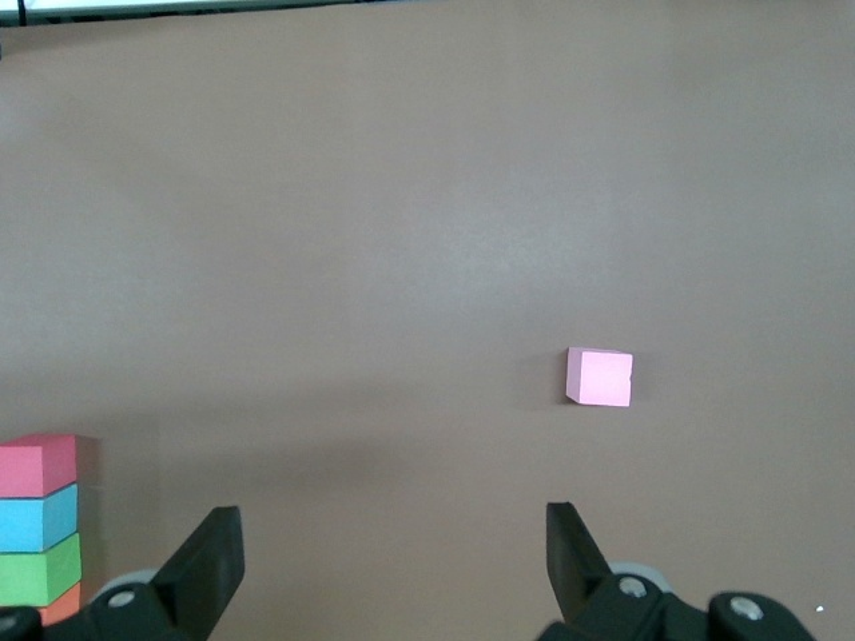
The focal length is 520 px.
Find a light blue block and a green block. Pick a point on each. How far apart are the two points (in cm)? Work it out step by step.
Light blue block: pixel (34, 524), depth ≈ 58.3 cm
Green block: pixel (34, 580), depth ≈ 58.7 cm
Offset across the image ≈ 6.6 cm
Depth offset = 58.7 − 58.3 = 0.4 cm
Distance = √(offset across the image² + depth offset²) = √(6.6² + 0.4²) = 6.6 cm
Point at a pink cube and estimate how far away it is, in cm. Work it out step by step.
Position in the image: (597, 373)
Edges: (568, 375), (629, 379)
Apparent size = √((629 − 568)² + (379 − 375)²) = 61 px
Physical size ≈ 7.1 cm
Depth = focal length × physical size ÷ apparent size = 520 × 7.1 ÷ 61 = 60.5 cm
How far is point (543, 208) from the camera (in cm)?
64.8
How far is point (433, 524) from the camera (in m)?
0.665
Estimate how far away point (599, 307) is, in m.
0.655
